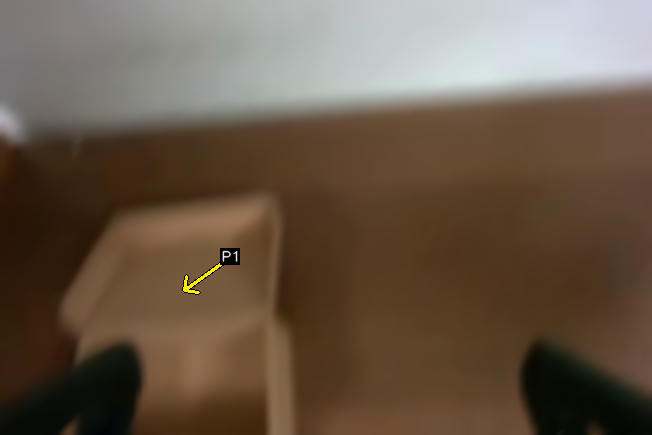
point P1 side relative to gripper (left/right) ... left
